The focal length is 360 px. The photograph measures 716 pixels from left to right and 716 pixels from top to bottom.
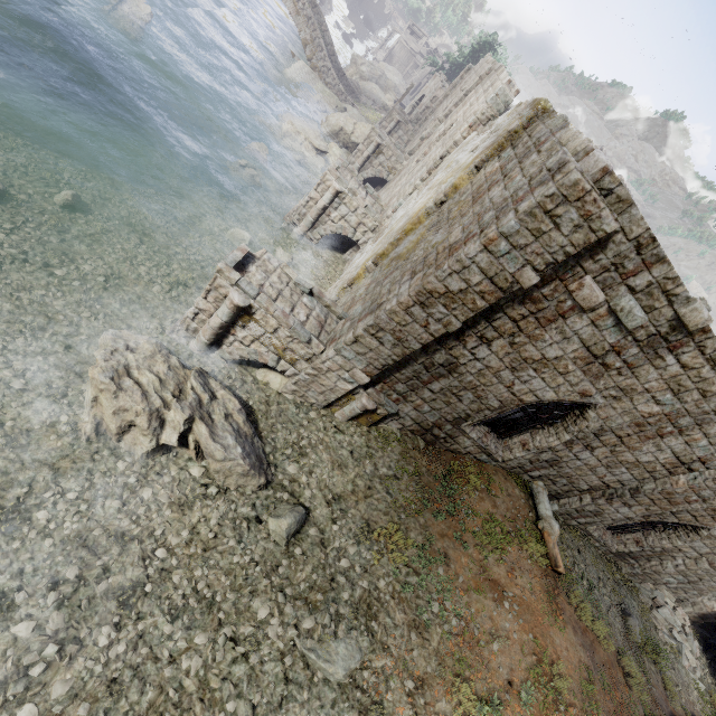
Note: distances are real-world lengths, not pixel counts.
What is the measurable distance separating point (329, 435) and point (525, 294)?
6.37 m

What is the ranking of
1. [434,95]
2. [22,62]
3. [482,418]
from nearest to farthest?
[482,418] < [22,62] < [434,95]

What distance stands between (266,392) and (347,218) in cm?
981

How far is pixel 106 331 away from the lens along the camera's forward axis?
352 inches

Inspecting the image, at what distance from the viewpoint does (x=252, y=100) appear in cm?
2388

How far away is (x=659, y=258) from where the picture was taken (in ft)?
21.6

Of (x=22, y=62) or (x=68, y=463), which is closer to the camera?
(x=68, y=463)

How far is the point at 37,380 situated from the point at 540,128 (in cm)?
1295

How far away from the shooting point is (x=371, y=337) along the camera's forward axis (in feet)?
28.7

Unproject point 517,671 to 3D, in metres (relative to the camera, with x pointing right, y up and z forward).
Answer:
(3.48, -6.84, 7.80)

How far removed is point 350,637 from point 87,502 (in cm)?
588

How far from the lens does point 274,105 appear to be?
2602 cm

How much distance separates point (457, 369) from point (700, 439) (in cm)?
651

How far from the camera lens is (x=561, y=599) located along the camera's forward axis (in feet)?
31.0

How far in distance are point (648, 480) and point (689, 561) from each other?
5.70 m

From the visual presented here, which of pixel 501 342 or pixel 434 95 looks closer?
pixel 501 342

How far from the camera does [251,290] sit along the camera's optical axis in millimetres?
8914

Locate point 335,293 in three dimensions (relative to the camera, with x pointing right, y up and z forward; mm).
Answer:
(-895, 2511, 13977)

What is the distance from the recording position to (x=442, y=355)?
9.06m

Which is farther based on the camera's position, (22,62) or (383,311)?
(22,62)

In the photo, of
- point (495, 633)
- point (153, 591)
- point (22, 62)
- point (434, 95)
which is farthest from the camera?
point (434, 95)

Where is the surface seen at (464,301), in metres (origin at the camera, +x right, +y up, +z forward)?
(2.27, 1.20, 7.61)

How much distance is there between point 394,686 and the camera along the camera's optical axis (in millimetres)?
7113
